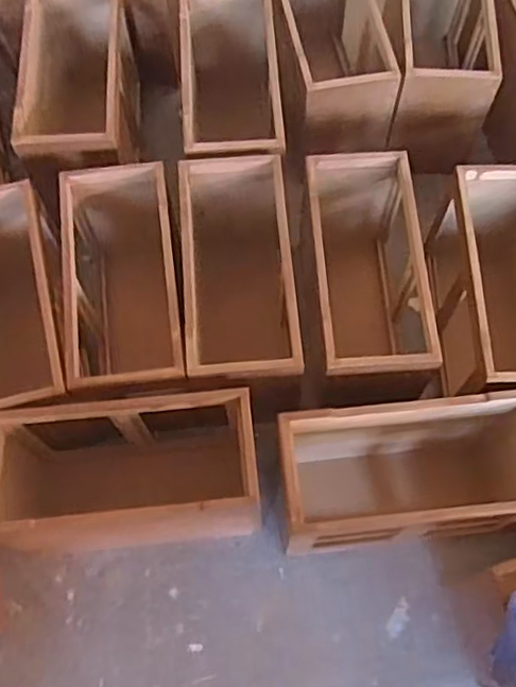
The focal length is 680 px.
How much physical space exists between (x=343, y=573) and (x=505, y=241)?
47.6 centimetres

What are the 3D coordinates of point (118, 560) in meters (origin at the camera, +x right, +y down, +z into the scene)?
(-0.180, 0.280, 0.873)

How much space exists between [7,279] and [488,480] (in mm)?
674

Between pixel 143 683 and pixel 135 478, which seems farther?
pixel 135 478

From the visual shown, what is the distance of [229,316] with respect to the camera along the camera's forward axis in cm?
92.2

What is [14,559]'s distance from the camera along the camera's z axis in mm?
885

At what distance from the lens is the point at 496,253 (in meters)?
0.884

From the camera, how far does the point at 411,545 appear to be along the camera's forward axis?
0.846m

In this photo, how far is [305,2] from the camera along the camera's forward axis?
3.439 feet

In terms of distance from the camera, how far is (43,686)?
32.52 inches

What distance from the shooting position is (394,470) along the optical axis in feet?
2.890

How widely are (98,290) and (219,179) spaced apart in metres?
0.254

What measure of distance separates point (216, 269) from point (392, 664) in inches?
21.44

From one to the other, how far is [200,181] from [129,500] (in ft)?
1.448

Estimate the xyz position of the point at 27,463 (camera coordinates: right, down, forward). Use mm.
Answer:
(-300, 157, 886)

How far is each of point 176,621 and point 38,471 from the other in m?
0.263

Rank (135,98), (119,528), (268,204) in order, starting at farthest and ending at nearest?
(135,98) → (268,204) → (119,528)

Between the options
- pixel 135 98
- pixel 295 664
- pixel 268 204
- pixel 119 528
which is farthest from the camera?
pixel 135 98

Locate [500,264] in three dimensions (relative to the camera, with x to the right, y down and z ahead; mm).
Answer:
(318, -102, 885)

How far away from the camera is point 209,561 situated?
86.1 cm

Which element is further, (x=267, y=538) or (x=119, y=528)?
(x=267, y=538)

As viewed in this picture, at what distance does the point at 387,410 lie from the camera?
73.6cm

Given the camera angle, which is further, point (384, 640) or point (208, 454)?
point (208, 454)
